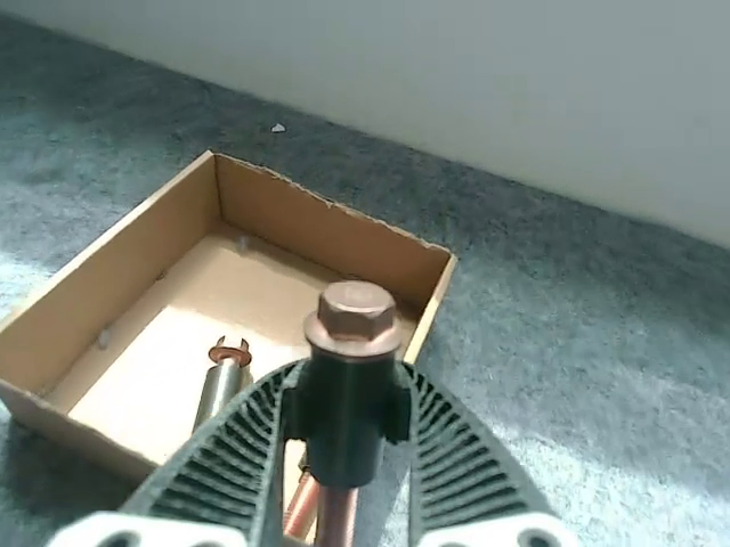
estimated depth of the spot at pixel [646, 337] = 0.325 m
estimated depth of the spot at pixel [616, 442] = 0.272 m
estimated depth of the spot at pixel [317, 449] = 0.114 m
estimated depth of the spot at pixel [455, 391] = 0.276 m
estimated depth of the spot at pixel [444, 114] = 0.391 m
estimated depth of the spot at pixel [39, 154] = 0.339 m
